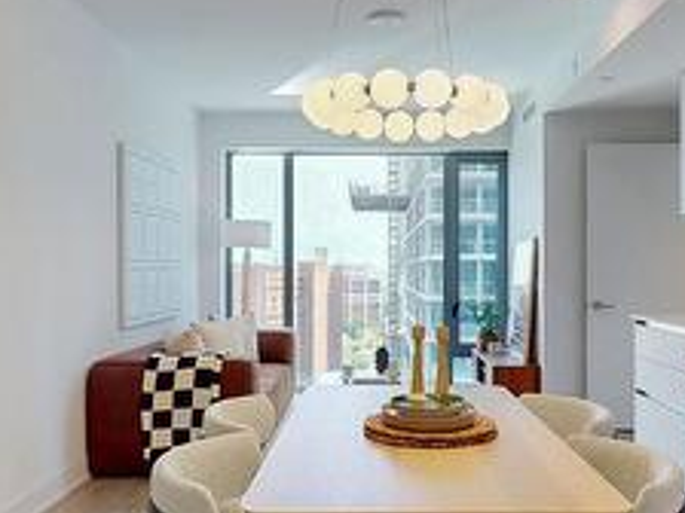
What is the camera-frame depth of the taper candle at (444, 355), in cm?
227.1
